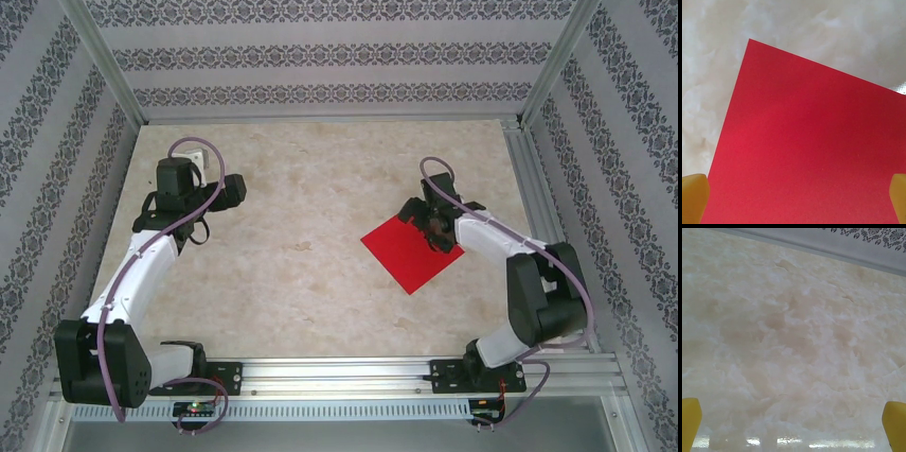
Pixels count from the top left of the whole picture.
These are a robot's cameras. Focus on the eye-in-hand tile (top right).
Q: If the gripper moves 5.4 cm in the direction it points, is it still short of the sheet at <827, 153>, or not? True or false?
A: false
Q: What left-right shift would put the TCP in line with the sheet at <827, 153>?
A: 20 mm right
